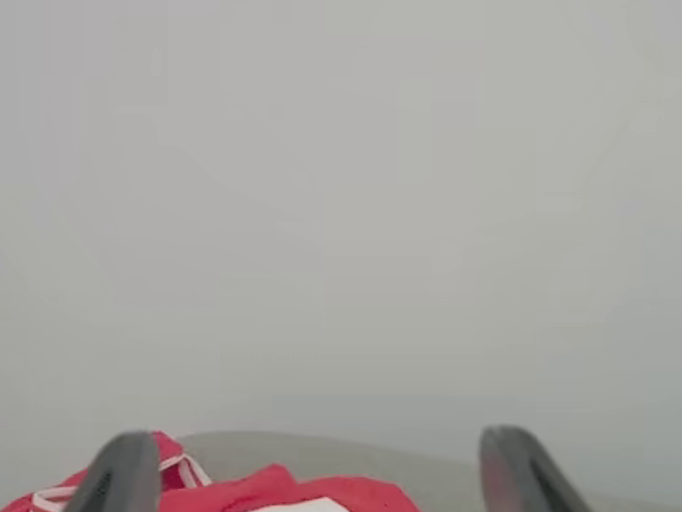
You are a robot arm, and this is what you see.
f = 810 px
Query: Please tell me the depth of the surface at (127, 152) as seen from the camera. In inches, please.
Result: 24.2 inches
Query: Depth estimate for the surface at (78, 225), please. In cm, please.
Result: 64.7 centimetres
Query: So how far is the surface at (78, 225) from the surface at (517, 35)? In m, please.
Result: 0.362 metres
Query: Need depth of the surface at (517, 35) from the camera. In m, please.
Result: 0.520 metres
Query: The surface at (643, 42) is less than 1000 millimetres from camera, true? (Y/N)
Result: Y
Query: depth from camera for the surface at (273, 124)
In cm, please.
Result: 57.8 centimetres
